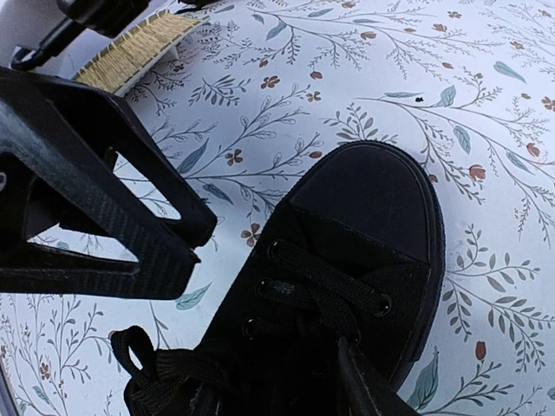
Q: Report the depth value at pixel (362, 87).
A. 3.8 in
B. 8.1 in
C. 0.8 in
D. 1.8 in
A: B.
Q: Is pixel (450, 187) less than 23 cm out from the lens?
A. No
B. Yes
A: B.
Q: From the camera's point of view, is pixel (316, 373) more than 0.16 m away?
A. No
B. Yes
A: A.
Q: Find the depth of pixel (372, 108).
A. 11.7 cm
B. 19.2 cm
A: B.
